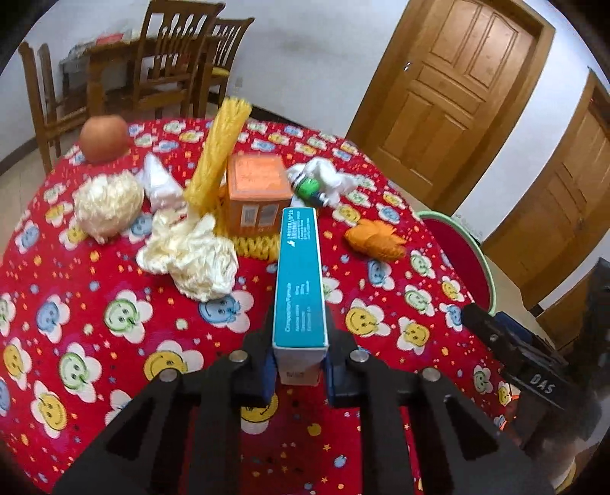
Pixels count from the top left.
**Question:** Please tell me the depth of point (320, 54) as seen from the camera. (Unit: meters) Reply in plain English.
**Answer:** The distance between the lens and point (320, 54) is 1.258 m.

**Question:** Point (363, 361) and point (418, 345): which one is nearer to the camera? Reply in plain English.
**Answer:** Out of point (363, 361) and point (418, 345), closest to the camera is point (363, 361).

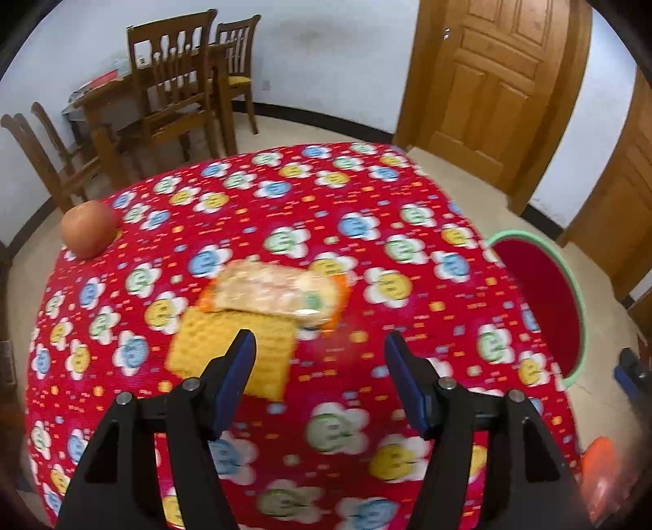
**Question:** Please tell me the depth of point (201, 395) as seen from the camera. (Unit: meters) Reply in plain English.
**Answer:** The distance between the lens and point (201, 395) is 0.066 m.

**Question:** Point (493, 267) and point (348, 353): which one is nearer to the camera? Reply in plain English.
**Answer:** Out of point (493, 267) and point (348, 353), closest to the camera is point (348, 353).

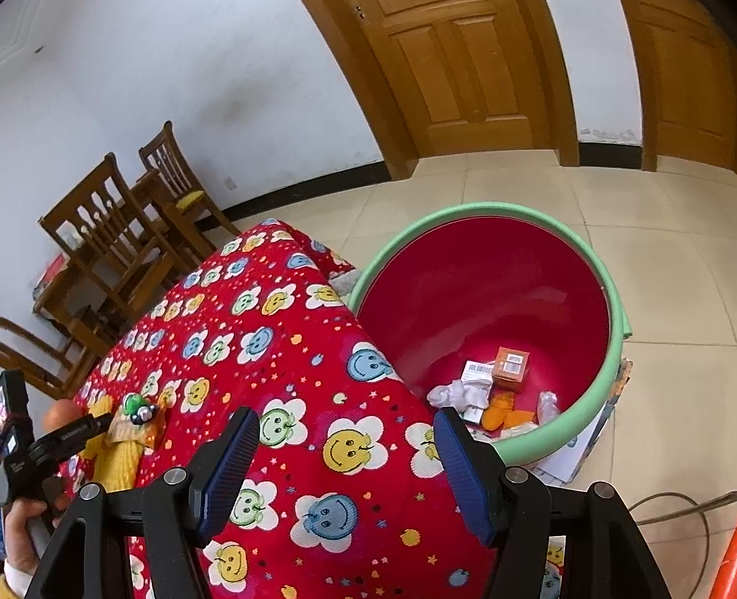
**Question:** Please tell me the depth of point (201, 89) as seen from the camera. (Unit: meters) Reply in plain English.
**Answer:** The distance between the lens and point (201, 89) is 1.395 m.

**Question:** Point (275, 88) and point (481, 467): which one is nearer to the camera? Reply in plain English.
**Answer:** Out of point (275, 88) and point (481, 467), closest to the camera is point (481, 467).

